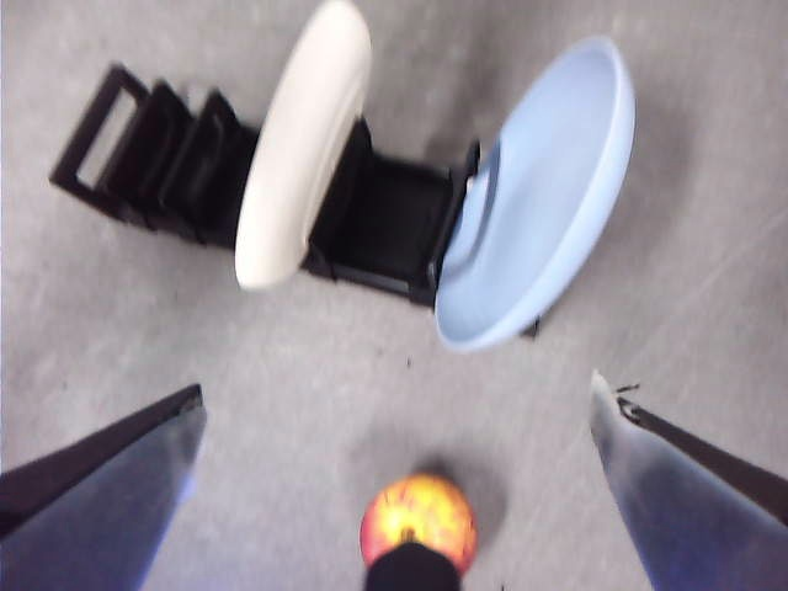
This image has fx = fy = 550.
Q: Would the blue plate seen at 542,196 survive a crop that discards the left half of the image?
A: yes
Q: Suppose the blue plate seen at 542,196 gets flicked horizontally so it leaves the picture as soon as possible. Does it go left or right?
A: right
